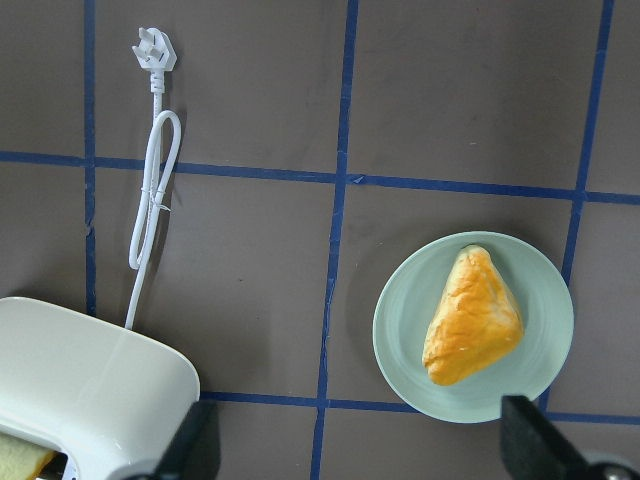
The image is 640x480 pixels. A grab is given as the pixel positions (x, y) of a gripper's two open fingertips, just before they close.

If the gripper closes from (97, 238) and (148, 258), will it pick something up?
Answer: No

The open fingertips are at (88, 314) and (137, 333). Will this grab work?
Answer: No

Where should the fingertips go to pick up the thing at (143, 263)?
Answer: [[129, 218], [168, 228]]

